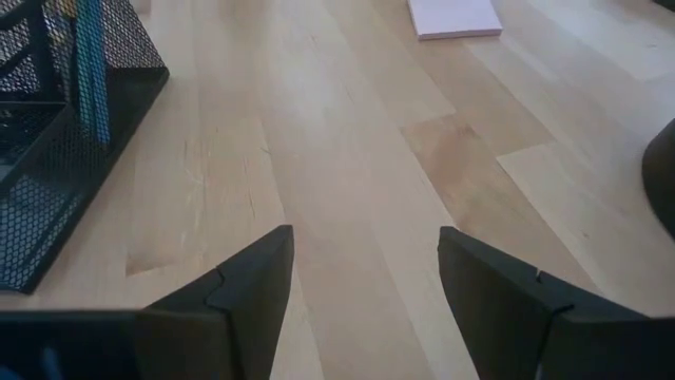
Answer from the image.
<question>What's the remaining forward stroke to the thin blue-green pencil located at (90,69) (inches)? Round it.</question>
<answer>5 in.</answer>
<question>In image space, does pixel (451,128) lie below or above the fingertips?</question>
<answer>Above.</answer>
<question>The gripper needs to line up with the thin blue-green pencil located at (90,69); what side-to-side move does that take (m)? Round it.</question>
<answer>0.17 m left.</answer>
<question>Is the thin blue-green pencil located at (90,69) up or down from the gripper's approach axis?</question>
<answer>Up.</answer>
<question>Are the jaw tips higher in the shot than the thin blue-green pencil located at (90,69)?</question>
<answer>No.</answer>
